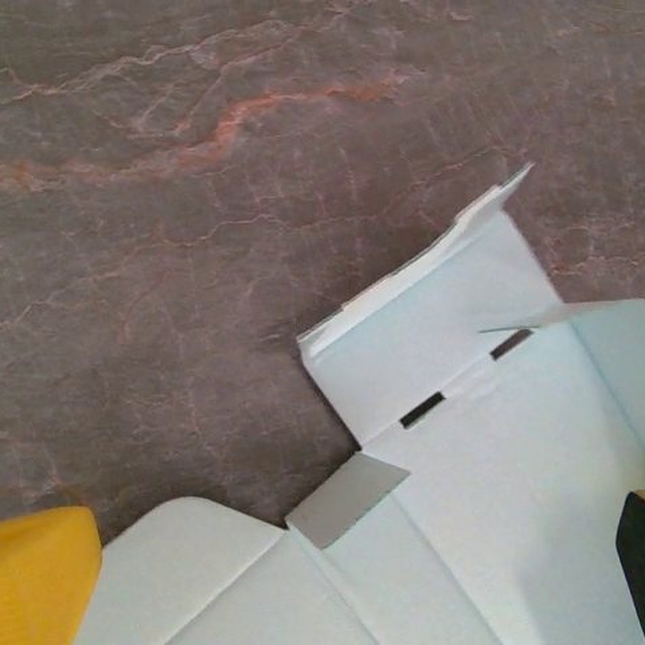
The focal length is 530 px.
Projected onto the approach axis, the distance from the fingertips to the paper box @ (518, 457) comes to 113 mm.
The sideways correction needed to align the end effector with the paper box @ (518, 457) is 70 mm right.
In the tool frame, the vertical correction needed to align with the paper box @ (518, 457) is 80 mm down.
